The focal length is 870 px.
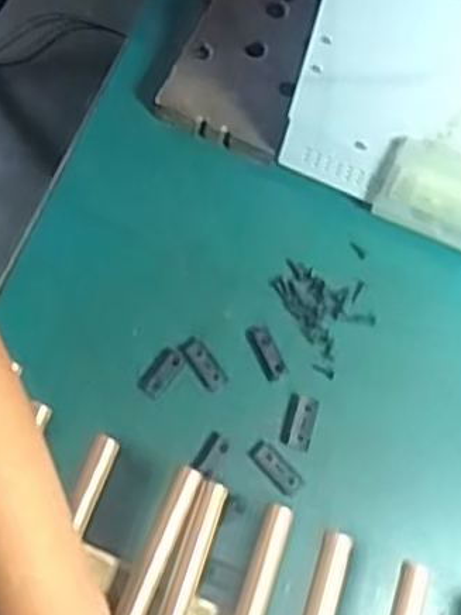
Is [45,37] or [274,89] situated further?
[45,37]

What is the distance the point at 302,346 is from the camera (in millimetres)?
628

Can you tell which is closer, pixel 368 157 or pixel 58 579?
pixel 58 579

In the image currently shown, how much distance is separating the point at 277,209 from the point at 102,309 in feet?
0.502

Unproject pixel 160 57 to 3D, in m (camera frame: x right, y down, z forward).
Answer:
(-0.056, -0.202, 0.682)

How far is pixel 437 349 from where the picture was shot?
0.639 m

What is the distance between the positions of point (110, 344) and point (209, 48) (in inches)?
9.77

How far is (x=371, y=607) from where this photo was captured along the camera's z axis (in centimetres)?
57.9

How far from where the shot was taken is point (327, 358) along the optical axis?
0.629m

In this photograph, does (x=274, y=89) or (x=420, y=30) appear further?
(x=274, y=89)

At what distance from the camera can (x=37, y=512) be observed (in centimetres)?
42.5

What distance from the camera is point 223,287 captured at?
63.8 cm

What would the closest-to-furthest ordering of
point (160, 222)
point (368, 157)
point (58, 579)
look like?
point (58, 579), point (368, 157), point (160, 222)

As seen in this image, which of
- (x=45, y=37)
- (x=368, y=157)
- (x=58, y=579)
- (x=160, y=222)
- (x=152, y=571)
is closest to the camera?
(x=58, y=579)

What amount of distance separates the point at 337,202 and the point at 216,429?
0.192 meters

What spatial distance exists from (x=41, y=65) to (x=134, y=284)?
1.099 metres

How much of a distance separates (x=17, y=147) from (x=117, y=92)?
101.0 centimetres

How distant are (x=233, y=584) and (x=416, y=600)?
111 mm

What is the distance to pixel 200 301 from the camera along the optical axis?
0.630m

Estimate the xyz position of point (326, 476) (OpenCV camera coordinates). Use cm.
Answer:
(6.1, 10.8, 60.0)

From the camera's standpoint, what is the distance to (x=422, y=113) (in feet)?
1.701

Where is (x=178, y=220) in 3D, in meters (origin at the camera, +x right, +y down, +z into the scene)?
(-0.039, -0.065, 0.648)

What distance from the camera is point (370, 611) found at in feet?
1.898
